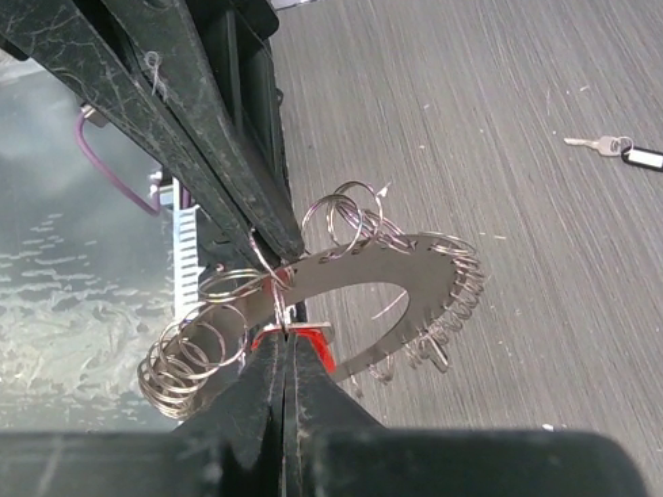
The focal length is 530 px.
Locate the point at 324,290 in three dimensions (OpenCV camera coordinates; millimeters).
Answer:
(-2, 14, 177)

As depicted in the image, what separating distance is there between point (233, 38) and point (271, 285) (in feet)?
0.25

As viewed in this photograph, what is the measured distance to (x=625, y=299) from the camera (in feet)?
1.61

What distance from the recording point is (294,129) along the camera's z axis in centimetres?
63.8

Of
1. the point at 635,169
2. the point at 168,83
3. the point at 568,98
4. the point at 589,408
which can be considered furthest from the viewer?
the point at 568,98

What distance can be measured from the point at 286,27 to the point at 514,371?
1.707ft

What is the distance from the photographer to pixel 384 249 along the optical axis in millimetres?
176

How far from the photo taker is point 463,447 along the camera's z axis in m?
0.03

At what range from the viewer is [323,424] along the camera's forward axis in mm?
82

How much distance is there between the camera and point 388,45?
0.68m

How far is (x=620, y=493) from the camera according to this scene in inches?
1.29

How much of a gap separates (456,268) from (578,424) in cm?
32.4

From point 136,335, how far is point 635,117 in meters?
0.56

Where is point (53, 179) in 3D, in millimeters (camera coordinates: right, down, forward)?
(-354, -88, 657)

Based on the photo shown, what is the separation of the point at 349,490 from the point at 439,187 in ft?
1.82

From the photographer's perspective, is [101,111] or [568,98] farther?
[568,98]

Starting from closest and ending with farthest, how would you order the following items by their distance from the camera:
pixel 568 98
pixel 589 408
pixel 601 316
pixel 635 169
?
1. pixel 589 408
2. pixel 601 316
3. pixel 635 169
4. pixel 568 98

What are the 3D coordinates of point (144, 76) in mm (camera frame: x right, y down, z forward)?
(-48, -44, 136)

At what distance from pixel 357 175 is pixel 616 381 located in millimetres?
318

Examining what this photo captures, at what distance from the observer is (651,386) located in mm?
454

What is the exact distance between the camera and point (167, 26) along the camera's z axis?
13.1 cm

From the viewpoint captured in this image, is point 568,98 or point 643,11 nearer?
point 568,98

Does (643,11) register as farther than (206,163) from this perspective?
Yes
